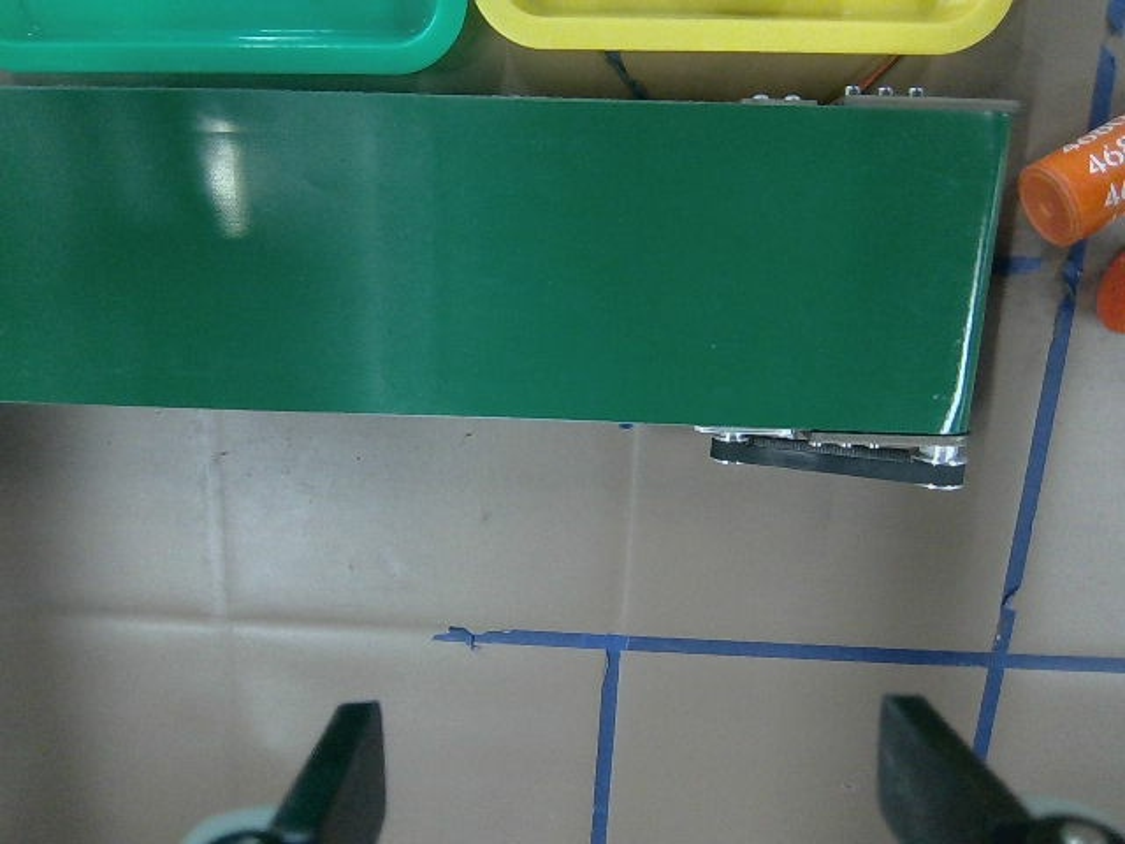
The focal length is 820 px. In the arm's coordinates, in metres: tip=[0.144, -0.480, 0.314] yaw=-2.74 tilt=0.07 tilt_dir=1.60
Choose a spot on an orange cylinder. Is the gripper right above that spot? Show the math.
Orange cylinder: at (1073, 192)
Going straight down, the gripper lands at: (601, 423)
Error right in the picture ≈ 0.230 m
Error up in the picture ≈ 0.120 m
Picture right, in the arm's axes = (cos(yaw), sin(yaw)) = (cos(-2.74), sin(-2.74)) = (-0.920, -0.391)
Picture up, in the arm's axes = (-sin(yaw), cos(yaw)) = (0.391, -0.920)
Move = error right × picture right + error up × picture up = 0.230 × (-0.920, -0.391) + 0.120 × (0.391, -0.920) = (-0.165, -0.200) m
Goal = tip + move = (0.144, -0.480) + (-0.165, -0.200) = (-0.021, -0.680) m
Length of the move = √((-0.165)² + (-0.200)²) = 0.259 m
Lined up (within 0.02 m)? 0.259 ≥ 0.02, so no
